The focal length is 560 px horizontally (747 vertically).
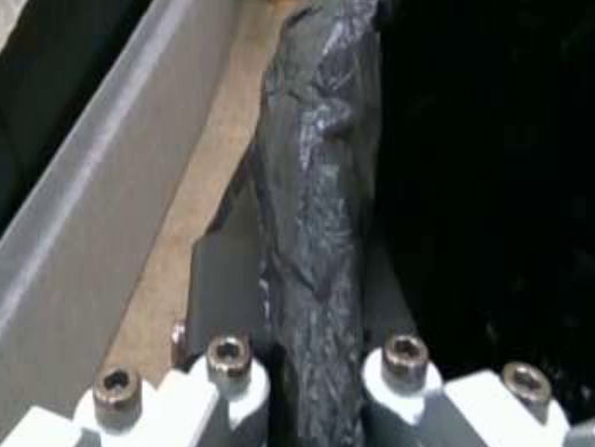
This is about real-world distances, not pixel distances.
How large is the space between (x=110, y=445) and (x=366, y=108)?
67mm

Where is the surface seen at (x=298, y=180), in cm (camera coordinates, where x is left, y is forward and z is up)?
(0.0, 10.3, 0.6)

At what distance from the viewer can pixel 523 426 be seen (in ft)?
0.255

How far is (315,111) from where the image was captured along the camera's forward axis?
4.26 inches

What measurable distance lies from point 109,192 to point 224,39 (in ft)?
1.467

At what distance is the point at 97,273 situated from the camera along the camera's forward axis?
0.593 m

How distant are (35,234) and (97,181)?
0.091 meters

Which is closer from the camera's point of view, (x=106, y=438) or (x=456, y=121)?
(x=106, y=438)

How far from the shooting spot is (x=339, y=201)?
10.2 centimetres

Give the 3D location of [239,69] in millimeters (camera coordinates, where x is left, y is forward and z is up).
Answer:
(107, 1000, 208)

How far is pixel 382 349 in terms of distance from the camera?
9.4cm

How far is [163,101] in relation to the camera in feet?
2.387

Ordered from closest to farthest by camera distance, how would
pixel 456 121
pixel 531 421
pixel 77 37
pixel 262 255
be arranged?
pixel 531 421 → pixel 262 255 → pixel 456 121 → pixel 77 37

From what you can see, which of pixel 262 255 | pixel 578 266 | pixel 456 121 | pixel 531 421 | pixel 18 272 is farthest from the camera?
pixel 18 272

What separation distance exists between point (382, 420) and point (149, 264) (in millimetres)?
668

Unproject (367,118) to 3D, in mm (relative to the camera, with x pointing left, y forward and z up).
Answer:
(-13, 113, 16)

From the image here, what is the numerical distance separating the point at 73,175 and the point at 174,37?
254mm

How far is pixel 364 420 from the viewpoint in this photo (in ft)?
0.304

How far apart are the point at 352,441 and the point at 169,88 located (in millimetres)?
701

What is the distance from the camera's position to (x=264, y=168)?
113 mm

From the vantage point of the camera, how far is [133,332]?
2.159ft

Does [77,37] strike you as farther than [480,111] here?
Yes
